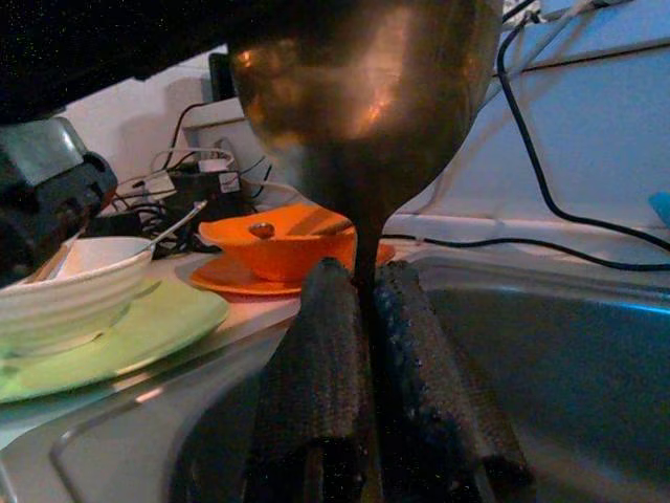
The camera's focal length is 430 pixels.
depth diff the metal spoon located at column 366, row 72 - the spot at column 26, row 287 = -17.5 cm
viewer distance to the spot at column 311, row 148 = 9.5 cm
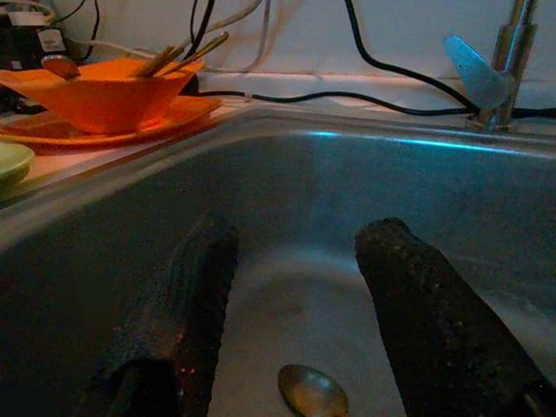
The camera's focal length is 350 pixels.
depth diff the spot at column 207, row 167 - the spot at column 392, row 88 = -6.0 cm
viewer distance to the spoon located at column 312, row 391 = 28.9 cm
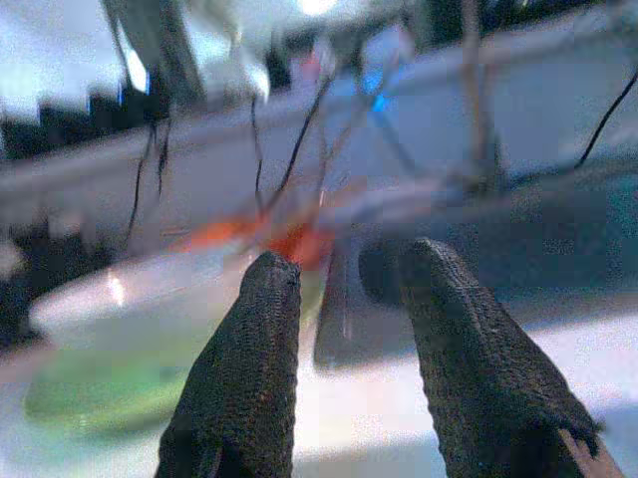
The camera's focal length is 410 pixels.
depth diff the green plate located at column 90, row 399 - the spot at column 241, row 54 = -44.5 cm
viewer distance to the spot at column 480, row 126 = 61.5 cm
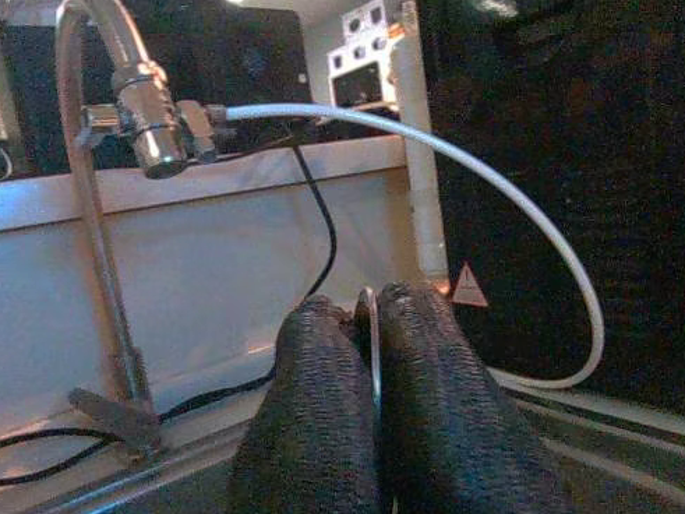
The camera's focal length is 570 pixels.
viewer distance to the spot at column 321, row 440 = 6.0 cm
